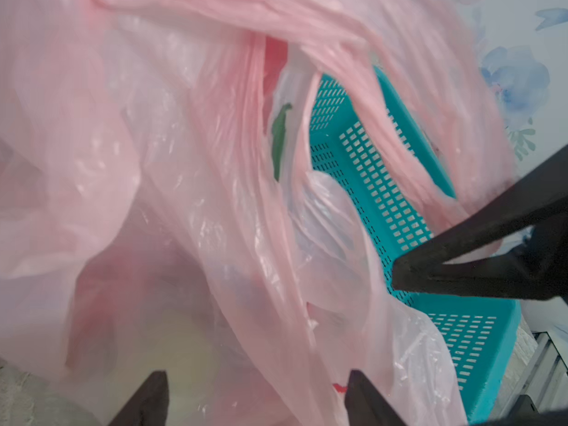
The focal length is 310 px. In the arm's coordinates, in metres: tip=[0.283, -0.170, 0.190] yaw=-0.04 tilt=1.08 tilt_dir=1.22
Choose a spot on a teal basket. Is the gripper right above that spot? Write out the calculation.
Teal basket: at (387, 194)
Spot straight below the gripper: (140, 391)
Error right in the image ~ 0.296 m
Error up in the image ~ 0.235 m
Image right, in the arm's axes = (cos(yaw), sin(yaw)) = (cos(-0.04), sin(-0.04)) = (0.999, -0.040)
Image up, in the arm's axes = (-sin(yaw), cos(yaw)) = (0.040, 0.999)
Move = error right * image right + error up * image up = 0.296 * (0.999, -0.040) + 0.235 * (0.040, 0.999) = (0.305, 0.223) m
Target = tip + move = (0.283, -0.170) + (0.305, 0.223) = (0.588, 0.053) m
Distance to move = sqrt(0.305**2 + 0.223**2) = 0.378 m
Lined up (within 0.02 m)? 0.378 >= 0.02, so no
